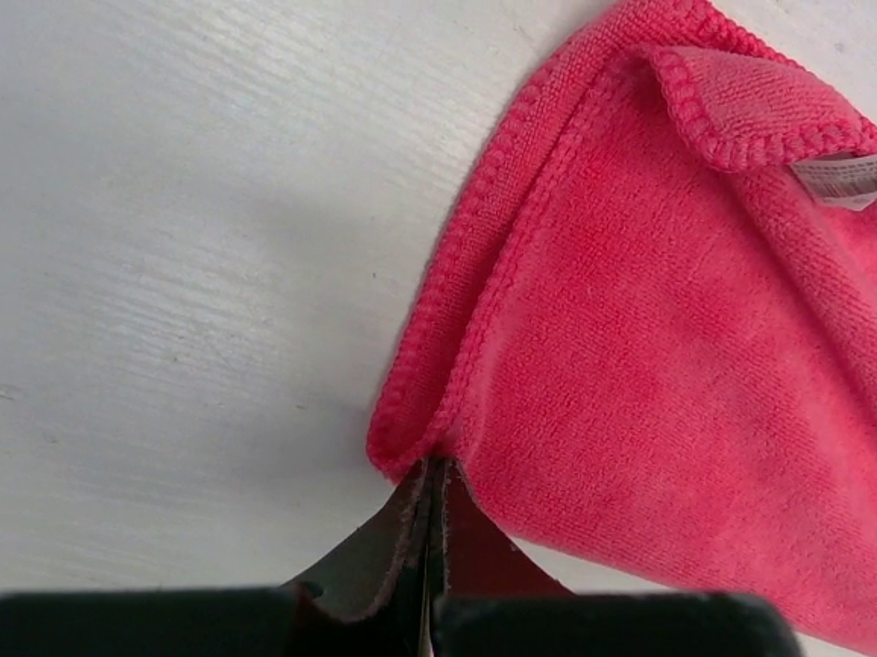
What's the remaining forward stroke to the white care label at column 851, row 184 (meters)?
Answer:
~0.032 meters
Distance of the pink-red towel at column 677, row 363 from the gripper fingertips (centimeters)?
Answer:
~7.0 centimeters
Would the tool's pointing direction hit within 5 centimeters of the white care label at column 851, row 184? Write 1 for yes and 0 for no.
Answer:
0
